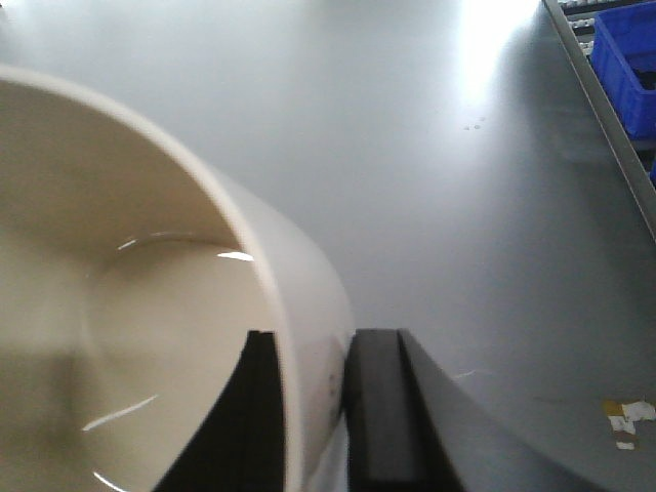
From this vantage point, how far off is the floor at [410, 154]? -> Roughly 158.8 cm from the viewpoint.
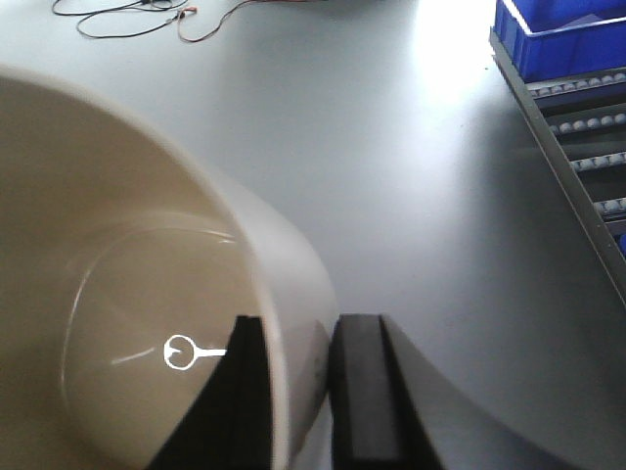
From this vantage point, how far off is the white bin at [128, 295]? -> Roughly 16.9 cm from the viewpoint.
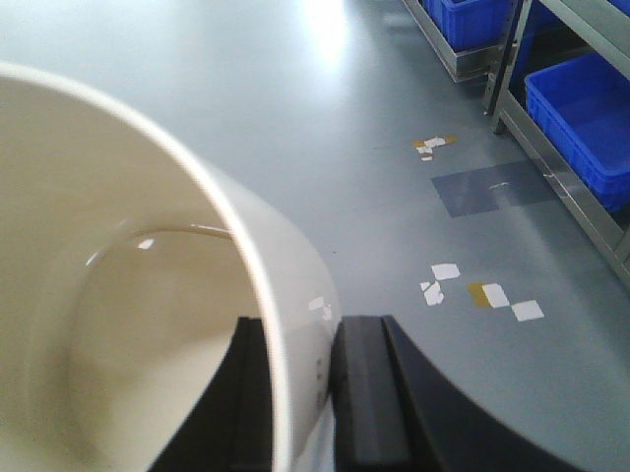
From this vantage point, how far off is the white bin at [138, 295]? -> Roughly 19.0 cm from the viewpoint.
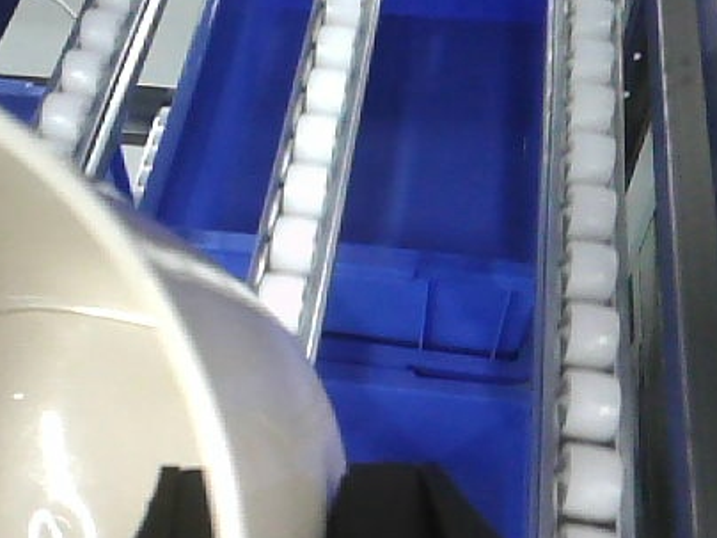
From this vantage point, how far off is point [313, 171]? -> Roughly 47.9 cm from the viewpoint.
